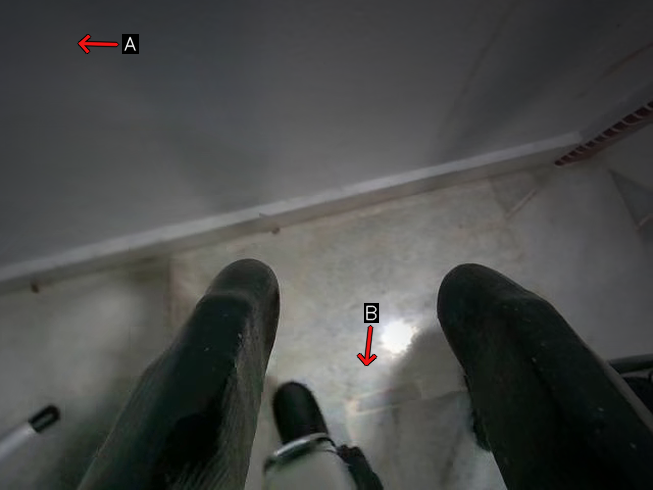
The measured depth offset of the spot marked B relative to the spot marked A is 0.449 metres.
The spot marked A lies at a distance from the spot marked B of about 0.575 metres.
